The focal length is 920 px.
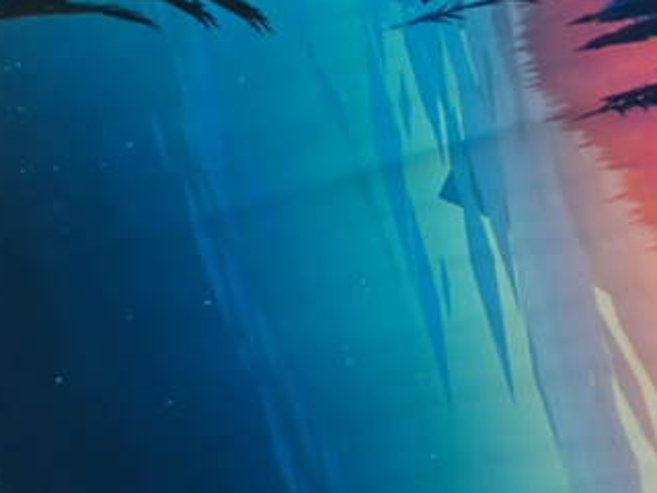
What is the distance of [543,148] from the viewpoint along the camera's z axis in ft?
1.852

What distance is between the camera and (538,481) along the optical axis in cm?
47.4

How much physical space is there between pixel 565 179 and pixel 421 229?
0.091 meters

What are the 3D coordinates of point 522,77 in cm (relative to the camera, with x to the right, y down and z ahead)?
(12.3, -10.7, 59.1)

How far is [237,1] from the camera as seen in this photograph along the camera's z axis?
2.180ft

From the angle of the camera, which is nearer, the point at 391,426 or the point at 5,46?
the point at 391,426

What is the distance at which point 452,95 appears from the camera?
595 mm

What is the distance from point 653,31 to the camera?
0.589 metres

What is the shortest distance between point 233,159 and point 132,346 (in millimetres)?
136

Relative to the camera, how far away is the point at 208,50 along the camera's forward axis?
0.648 metres

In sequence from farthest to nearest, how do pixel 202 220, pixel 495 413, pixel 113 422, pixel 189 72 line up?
1. pixel 189 72
2. pixel 202 220
3. pixel 113 422
4. pixel 495 413

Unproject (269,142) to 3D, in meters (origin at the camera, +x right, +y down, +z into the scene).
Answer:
(-0.037, -0.066, 0.605)

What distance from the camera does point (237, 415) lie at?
20.58 inches

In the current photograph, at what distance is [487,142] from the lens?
22.61 inches

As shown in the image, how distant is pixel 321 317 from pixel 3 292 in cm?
20.2

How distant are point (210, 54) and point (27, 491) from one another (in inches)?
12.07

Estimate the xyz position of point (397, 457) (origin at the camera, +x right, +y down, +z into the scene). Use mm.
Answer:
(37, 114, 494)

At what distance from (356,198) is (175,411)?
16.7 centimetres

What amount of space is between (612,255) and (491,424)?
4.80 inches

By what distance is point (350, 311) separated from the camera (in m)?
0.539

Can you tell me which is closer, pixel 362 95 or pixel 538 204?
pixel 538 204

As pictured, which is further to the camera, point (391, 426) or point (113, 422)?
point (113, 422)

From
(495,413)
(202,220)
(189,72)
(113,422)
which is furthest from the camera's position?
(189,72)
